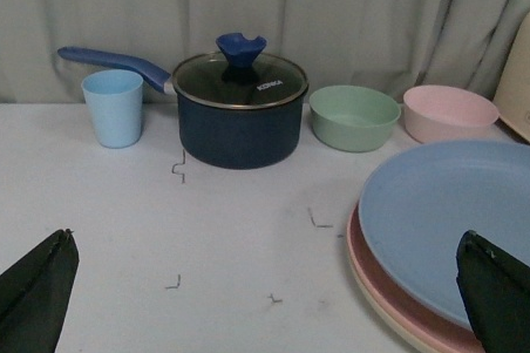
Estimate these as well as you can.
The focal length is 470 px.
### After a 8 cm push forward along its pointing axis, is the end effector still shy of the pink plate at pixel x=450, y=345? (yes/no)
Yes.

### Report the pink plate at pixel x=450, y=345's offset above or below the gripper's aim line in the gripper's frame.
22.3 cm down.

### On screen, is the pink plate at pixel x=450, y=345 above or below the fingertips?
Below.

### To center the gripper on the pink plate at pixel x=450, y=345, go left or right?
Right.

